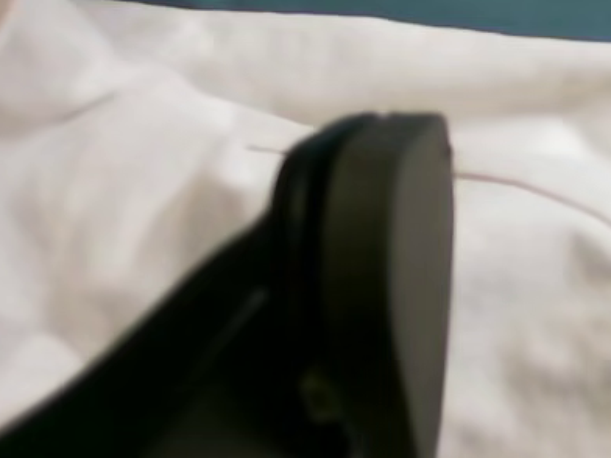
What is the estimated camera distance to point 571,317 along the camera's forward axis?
0.180 m

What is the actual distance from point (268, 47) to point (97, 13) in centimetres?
4.9

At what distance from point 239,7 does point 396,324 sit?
18.2 cm

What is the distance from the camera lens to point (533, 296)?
0.183 m

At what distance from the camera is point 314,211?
0.089 meters

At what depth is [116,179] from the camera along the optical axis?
187 mm

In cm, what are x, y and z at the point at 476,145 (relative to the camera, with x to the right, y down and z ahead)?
(4.3, -2.1, 21.7)

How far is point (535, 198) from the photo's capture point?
0.194 meters

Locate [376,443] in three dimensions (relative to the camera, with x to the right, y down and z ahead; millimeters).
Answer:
(8, 24, 97)

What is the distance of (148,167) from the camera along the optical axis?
188 mm

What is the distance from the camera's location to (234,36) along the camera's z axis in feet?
0.808

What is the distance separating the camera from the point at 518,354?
0.181 metres

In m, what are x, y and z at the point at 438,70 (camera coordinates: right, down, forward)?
(0.036, -0.043, 0.231)

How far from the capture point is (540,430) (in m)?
0.178

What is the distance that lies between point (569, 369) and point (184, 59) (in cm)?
13.4
